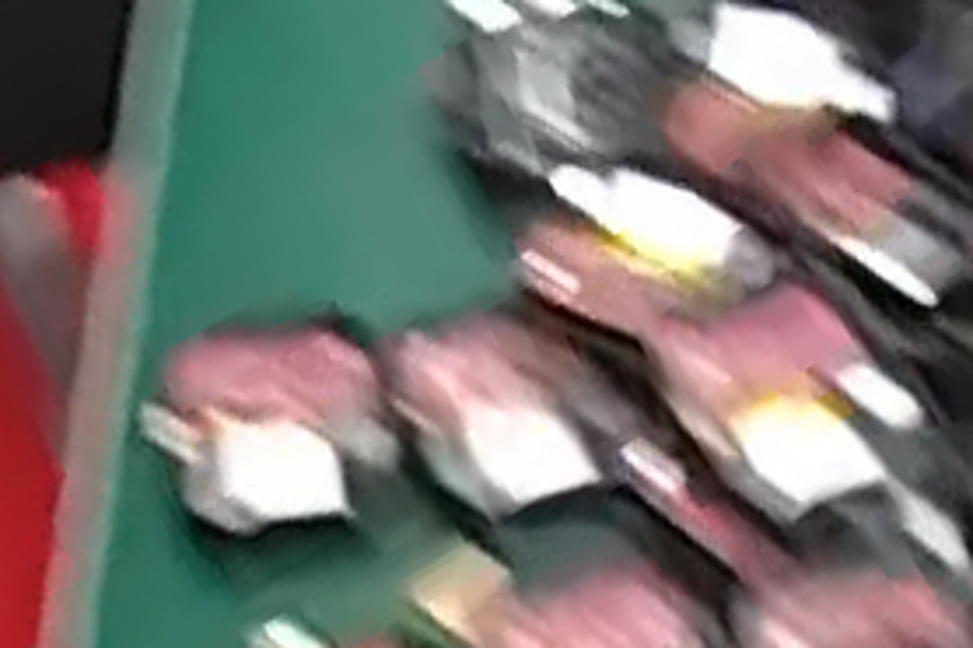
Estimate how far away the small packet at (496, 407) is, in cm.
41.4
